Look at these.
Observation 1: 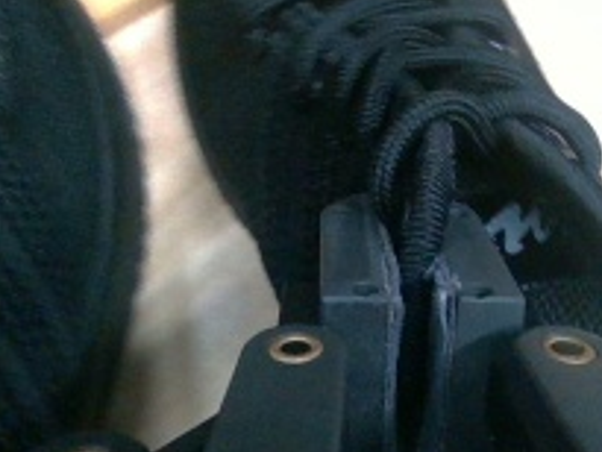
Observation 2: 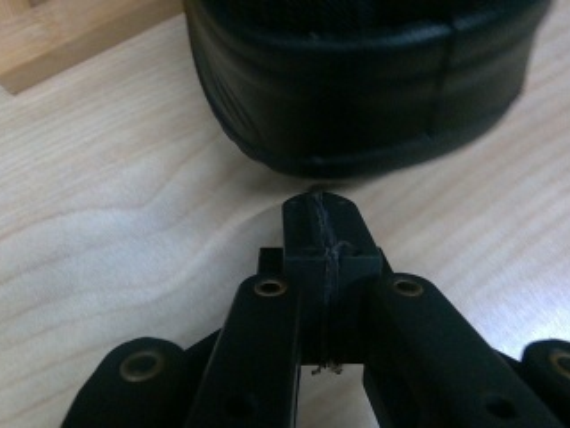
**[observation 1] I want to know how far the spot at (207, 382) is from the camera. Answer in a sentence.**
The depth is 18.7 cm.

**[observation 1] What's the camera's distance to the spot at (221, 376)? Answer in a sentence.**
The depth is 18.7 cm.

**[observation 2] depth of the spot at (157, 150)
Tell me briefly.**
Roughly 12.5 cm.

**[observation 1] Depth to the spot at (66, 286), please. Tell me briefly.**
Maybe 15.7 cm.

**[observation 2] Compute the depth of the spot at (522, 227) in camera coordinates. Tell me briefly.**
Looks like 11.1 cm.

